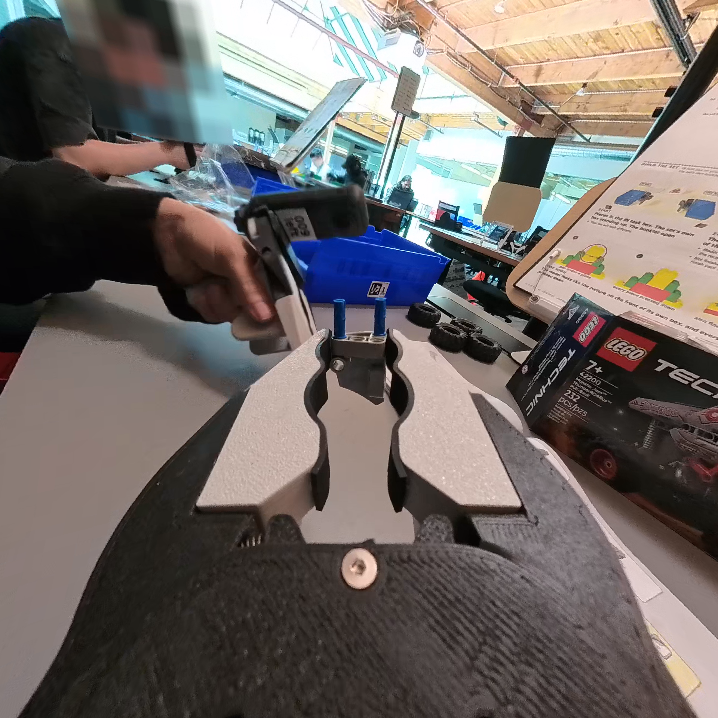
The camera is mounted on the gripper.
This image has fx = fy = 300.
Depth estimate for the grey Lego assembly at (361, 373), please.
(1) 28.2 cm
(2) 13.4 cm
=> 2
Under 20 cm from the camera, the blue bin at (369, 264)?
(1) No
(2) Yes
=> 1
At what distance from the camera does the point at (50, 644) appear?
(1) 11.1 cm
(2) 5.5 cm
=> 1
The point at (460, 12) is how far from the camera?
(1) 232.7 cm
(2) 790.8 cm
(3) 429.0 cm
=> 3
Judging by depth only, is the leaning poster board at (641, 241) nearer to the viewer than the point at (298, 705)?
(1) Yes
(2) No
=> 2
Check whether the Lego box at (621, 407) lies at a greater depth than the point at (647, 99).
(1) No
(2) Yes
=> 1
